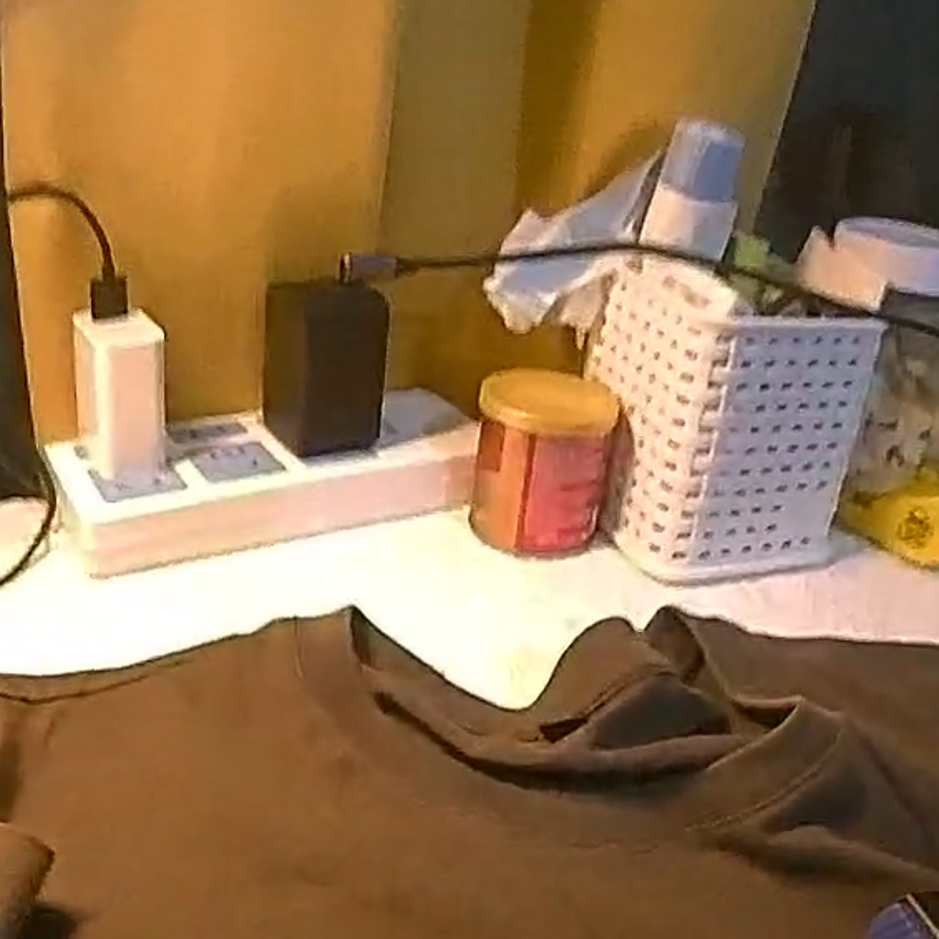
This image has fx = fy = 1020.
Q: Suppose you stand behind the camera facing the same way. Which shoulder, left or right, is the power strip farther from?
(A) right
(B) left
A: A
Q: If I nudge the power strip closer to the rumpled collar, which way does it travel in the photo, right or left?
(A) right
(B) left
A: A
